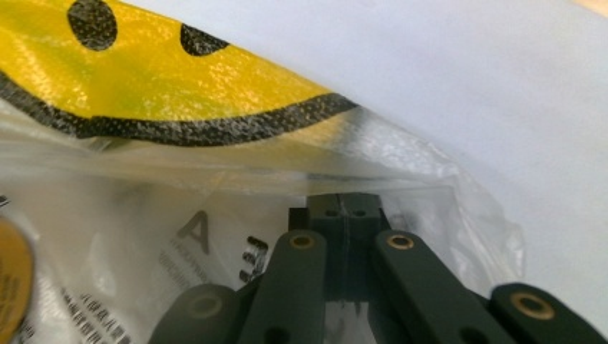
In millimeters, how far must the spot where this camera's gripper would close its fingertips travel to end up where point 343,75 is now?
54

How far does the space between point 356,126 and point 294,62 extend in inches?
1.98

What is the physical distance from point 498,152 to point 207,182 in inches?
4.23

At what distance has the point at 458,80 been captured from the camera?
0.131 m

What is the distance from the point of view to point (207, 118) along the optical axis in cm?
11.2

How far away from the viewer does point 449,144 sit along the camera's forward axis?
0.118m

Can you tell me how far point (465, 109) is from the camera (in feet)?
0.412

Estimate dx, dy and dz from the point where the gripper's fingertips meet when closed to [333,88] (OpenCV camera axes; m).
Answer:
(0.003, -0.040, 0.012)

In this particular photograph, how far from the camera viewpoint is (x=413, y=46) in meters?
0.139

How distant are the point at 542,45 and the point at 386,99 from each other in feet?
0.248

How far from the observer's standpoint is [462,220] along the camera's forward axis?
93mm

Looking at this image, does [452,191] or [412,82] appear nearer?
[452,191]

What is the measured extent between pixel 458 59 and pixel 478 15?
2.9 cm

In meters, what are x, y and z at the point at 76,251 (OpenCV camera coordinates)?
(-0.063, 0.022, 0.085)

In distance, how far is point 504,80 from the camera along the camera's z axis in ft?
0.426

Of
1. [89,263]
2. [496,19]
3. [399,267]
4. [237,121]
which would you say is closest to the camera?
[399,267]

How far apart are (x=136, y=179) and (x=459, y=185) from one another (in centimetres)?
10.0

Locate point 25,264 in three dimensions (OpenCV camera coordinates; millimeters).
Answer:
(-88, 29, 98)

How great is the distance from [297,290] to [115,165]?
2.96 inches

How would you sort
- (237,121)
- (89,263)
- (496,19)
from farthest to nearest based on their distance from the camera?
(496,19) > (237,121) > (89,263)

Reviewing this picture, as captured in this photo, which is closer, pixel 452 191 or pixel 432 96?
pixel 452 191

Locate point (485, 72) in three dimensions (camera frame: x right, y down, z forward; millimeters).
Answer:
(77, -42, 132)

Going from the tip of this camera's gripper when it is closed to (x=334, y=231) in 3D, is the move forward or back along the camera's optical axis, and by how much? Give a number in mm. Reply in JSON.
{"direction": "back", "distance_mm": 32}

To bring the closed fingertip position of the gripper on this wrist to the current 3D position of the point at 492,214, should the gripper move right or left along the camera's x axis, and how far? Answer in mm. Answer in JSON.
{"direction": "right", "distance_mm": 47}

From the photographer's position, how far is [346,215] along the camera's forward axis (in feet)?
0.266

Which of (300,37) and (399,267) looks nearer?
(399,267)

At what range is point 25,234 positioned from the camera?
0.085 m
